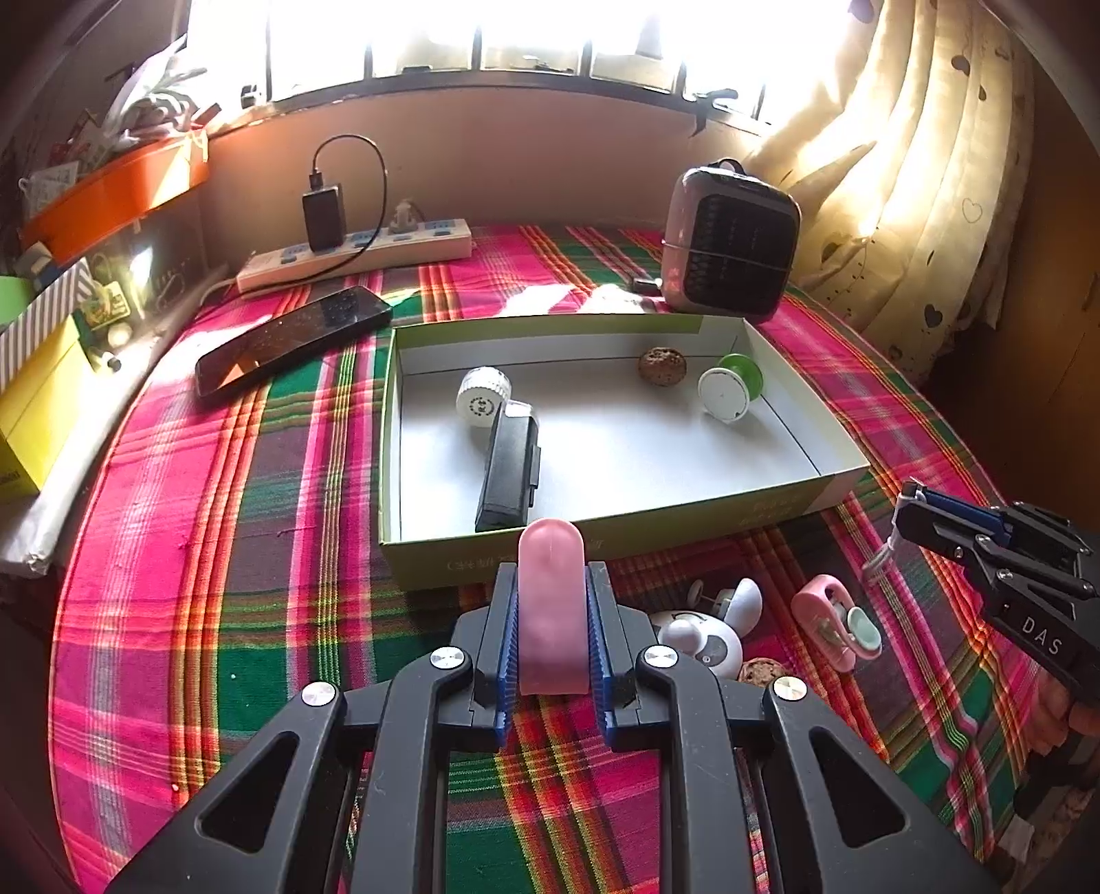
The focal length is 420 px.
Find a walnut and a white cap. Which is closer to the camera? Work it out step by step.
Walnut: pixel (662, 365), depth ≈ 24.3 cm
White cap: pixel (483, 397), depth ≈ 20.6 cm
Comparison: 20.6 < 24.3
Closer: white cap
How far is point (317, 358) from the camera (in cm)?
25.9
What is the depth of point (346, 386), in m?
0.24
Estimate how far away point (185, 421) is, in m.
0.21
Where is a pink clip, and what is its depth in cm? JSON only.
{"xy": [836, 623], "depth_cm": 14.0}
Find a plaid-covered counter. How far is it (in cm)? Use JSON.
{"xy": [207, 551], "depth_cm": 15.5}
